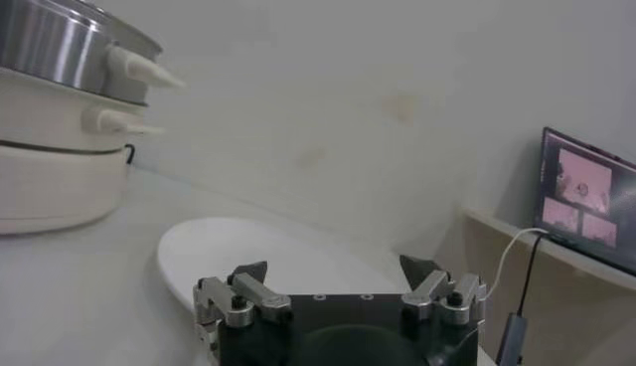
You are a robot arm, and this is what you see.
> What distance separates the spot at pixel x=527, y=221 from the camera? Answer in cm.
85.1
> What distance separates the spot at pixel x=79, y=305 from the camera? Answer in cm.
25.4
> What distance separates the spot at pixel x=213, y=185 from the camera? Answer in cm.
71.6
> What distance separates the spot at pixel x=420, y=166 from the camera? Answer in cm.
78.3
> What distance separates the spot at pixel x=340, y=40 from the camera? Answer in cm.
70.1
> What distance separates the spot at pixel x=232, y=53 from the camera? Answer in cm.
67.6
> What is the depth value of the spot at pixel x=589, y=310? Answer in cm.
59.9
